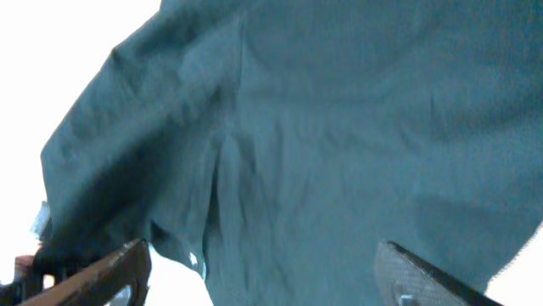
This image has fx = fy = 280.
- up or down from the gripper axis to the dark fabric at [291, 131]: Down.
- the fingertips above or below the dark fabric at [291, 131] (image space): Below.
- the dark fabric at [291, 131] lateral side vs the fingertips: Right.
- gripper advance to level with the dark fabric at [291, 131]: 18.5 centimetres.
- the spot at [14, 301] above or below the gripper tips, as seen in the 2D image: Below.
